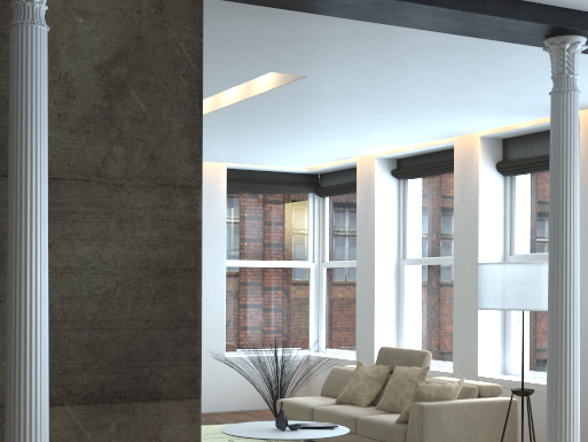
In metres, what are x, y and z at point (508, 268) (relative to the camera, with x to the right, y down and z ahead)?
(1.62, 0.36, 7.72)

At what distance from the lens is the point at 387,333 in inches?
455

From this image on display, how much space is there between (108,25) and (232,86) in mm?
2889

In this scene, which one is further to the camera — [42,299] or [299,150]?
[299,150]

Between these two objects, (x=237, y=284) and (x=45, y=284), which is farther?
(x=237, y=284)

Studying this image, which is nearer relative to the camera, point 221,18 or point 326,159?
point 221,18

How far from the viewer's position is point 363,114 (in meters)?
8.71

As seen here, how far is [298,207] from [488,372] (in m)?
4.18

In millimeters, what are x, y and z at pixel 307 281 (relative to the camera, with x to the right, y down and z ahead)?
(178, 795, 13233)

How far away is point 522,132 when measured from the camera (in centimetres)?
971

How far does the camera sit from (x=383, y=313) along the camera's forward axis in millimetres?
11555

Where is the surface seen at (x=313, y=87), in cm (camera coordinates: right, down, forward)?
(14, -98, 758)

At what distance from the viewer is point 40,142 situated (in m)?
4.20

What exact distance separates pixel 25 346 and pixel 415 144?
6931 millimetres

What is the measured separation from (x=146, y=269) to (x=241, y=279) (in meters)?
8.09

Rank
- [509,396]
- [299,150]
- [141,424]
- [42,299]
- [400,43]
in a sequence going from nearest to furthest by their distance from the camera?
[42,299]
[141,424]
[400,43]
[509,396]
[299,150]

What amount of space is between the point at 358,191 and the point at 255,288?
197 centimetres

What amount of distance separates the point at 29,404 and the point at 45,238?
0.69m

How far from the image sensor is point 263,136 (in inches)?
393

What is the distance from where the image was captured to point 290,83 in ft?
24.3

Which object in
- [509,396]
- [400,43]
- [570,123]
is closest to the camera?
[570,123]

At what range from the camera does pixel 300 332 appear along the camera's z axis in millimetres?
13139

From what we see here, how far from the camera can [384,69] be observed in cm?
694
